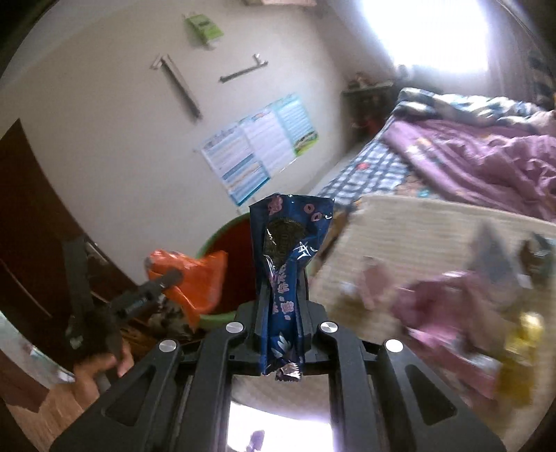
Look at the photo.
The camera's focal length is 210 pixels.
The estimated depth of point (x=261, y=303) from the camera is 9.5 centimetres.
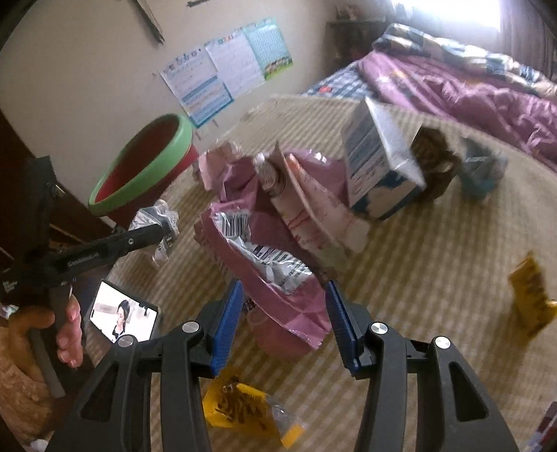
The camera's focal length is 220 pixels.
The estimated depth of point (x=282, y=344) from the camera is 11.7 centimetres.
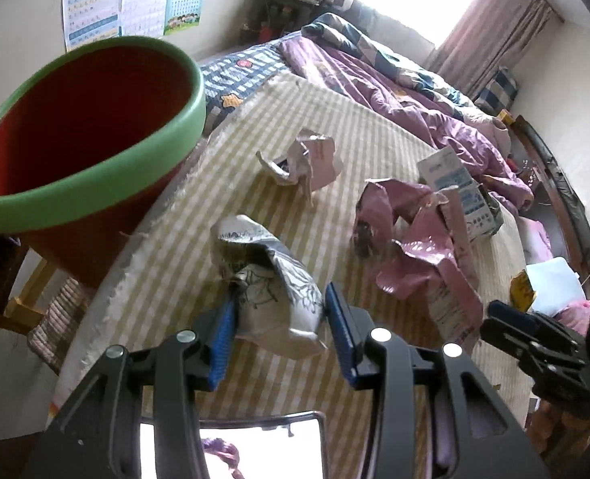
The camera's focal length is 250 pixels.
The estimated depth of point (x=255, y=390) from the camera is 12.6 centimetres.
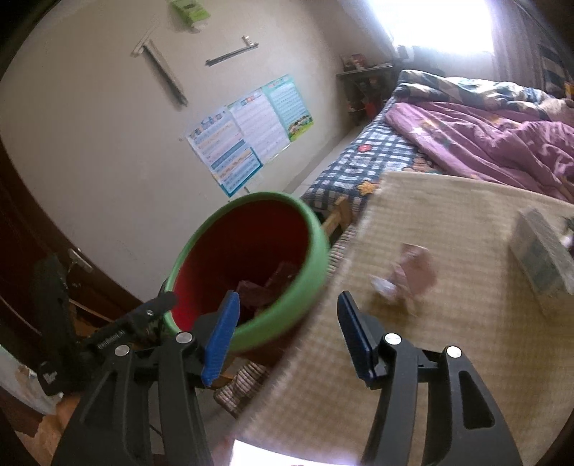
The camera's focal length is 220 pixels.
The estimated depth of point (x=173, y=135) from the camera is 113.9 centimetres.
